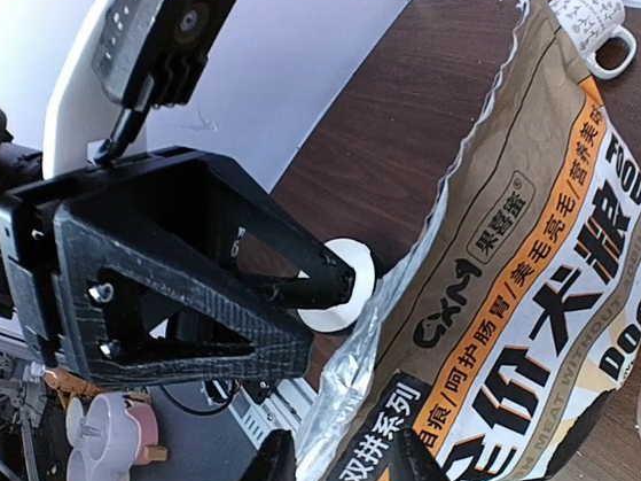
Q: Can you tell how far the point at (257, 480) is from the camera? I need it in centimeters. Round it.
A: ~7 centimeters
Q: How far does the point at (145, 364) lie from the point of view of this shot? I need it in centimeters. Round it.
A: ~11 centimeters
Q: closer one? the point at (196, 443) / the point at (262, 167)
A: The point at (196, 443)
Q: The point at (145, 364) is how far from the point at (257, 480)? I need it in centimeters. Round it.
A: ~6 centimeters
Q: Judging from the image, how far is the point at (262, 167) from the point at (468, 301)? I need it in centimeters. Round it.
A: ~60 centimeters
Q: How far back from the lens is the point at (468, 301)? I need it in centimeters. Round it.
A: ~15 centimeters
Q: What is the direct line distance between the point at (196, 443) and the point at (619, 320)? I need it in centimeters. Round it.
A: ~61 centimeters
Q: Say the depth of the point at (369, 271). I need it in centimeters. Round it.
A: ~44 centimeters
